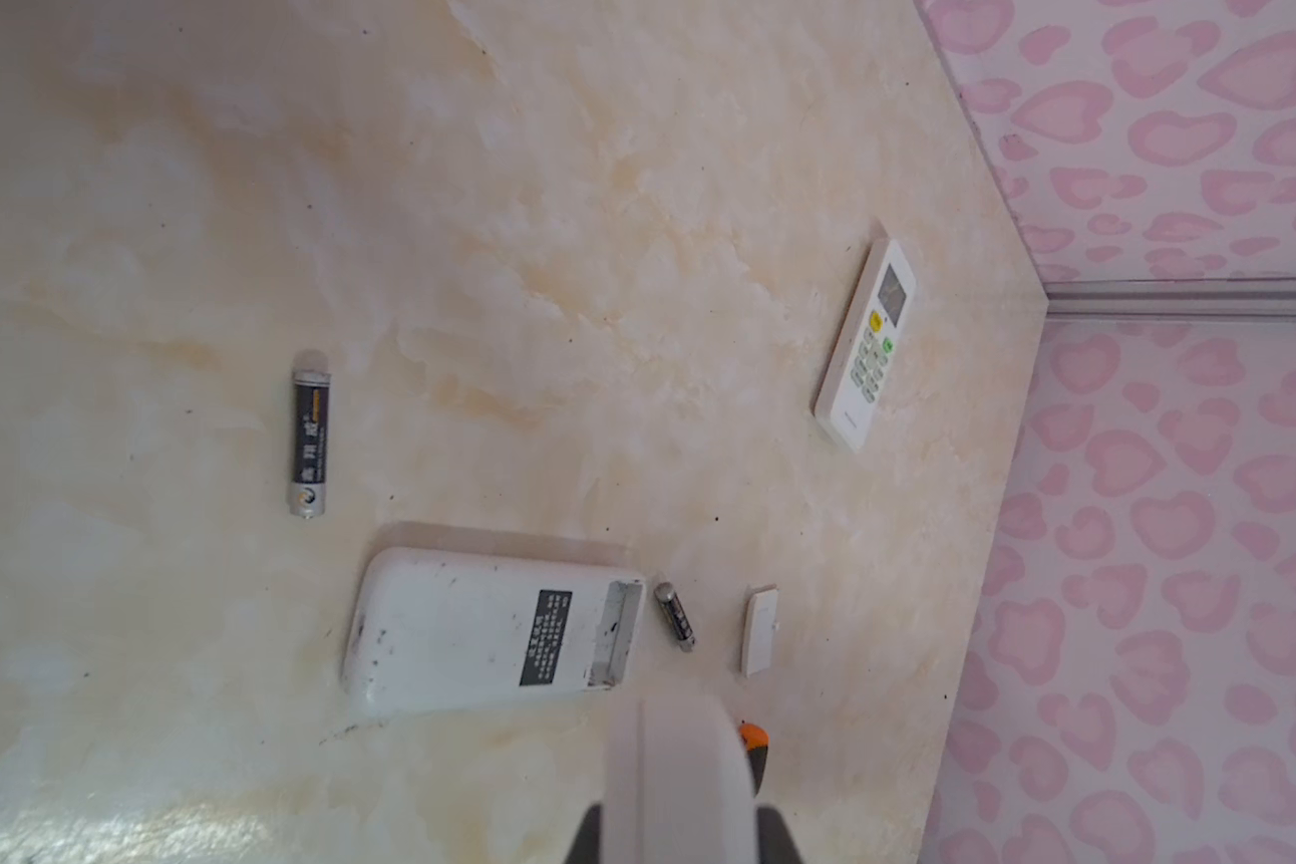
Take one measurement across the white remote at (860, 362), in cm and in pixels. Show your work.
Actual size ≈ 13.5 cm
Edge pixels: (834, 437), (901, 251)
Apparent size = √((901 - 834)² + (437 - 251)²) = 198 px
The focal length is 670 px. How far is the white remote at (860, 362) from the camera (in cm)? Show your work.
Distance from the camera = focal length × actual size / apparent size = 670 × 13.5 / 198 = 45.7 cm
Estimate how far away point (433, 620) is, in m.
0.238
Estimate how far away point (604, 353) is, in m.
0.302
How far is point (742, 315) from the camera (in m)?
0.371
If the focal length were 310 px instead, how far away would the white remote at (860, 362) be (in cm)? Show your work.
Distance from the camera = focal length × actual size / apparent size = 310 × 13.5 / 198 = 21.1 cm
